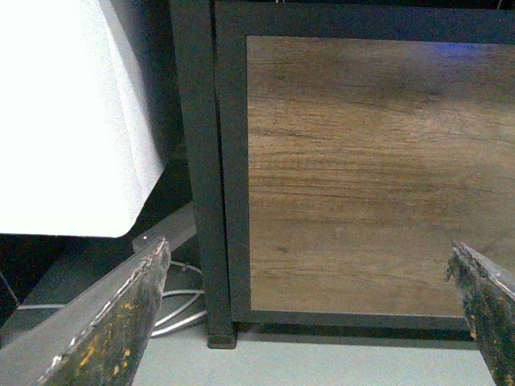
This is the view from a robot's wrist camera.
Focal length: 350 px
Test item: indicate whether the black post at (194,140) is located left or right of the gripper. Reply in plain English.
Aligning the TCP with the black post at (194,140) requires a shift to the left.
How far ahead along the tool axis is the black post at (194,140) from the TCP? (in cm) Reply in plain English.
Measured along the approach axis, the fingertips are short of the black post at (194,140) by 27 centimeters.
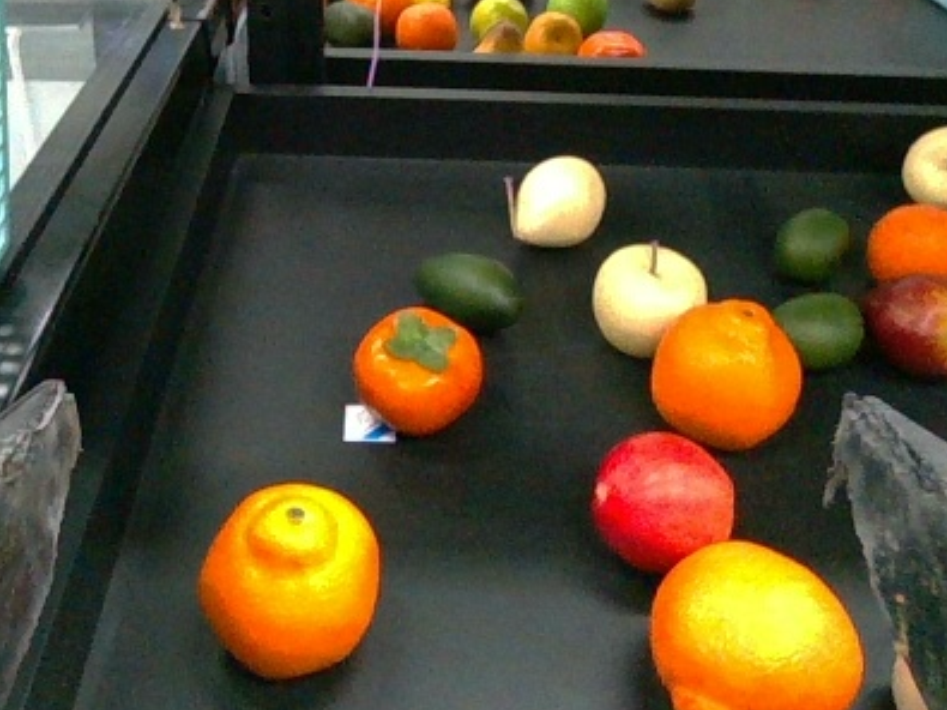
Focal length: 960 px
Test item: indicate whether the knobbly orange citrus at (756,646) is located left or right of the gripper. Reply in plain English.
Aligning the TCP with the knobbly orange citrus at (756,646) requires a shift to the right.
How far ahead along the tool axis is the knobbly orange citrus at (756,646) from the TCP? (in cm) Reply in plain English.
Measured along the approach axis, the fingertips are short of the knobbly orange citrus at (756,646) by 21 centimeters.
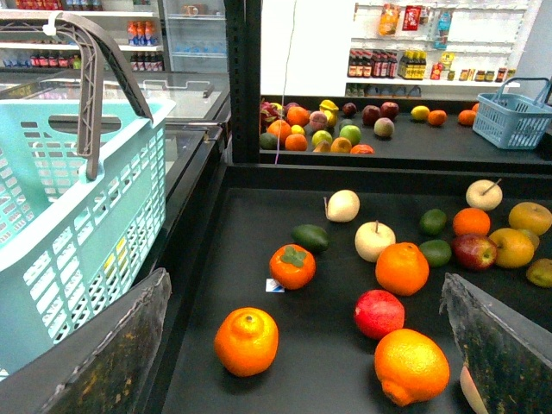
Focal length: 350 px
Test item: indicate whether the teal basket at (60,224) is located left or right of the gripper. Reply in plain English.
Aligning the TCP with the teal basket requires a shift to the left.
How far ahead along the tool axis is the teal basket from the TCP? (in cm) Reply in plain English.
Measured along the approach axis, the fingertips are short of the teal basket by 12 centimeters.
